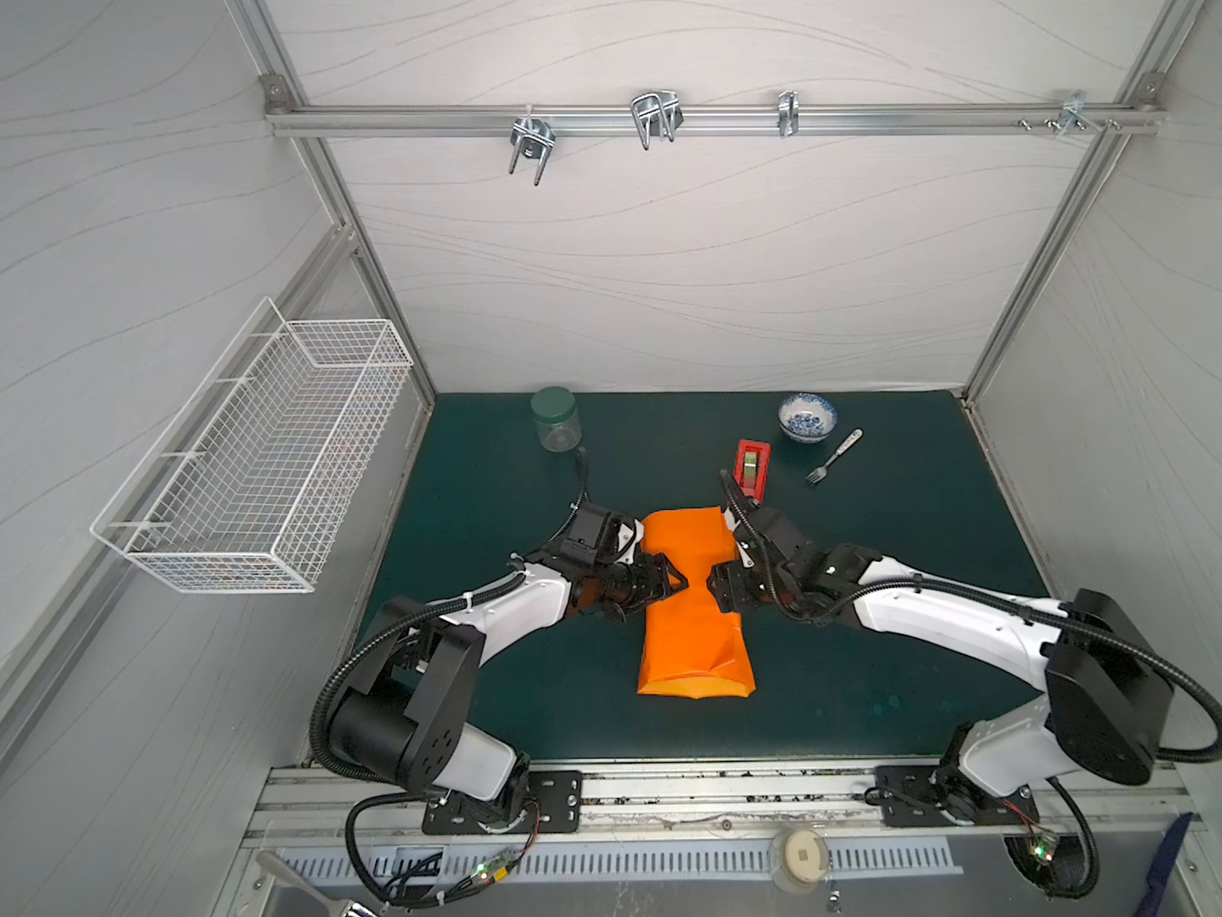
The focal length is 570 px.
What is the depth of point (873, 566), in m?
0.60
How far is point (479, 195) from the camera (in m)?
0.94
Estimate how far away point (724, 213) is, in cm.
95.7
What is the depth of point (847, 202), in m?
0.96
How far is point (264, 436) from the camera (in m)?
0.73
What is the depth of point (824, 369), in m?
1.24
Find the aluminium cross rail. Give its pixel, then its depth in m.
(1041, 117), 0.819 m
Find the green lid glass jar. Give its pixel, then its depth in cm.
(555, 412), 107.4 cm
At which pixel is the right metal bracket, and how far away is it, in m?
(1076, 112), 0.786 m
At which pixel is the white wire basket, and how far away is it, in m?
(252, 483), 0.700 m
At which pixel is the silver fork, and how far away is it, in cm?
(819, 474), 111.5 cm
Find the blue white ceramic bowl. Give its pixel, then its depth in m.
(807, 417), 1.182 m
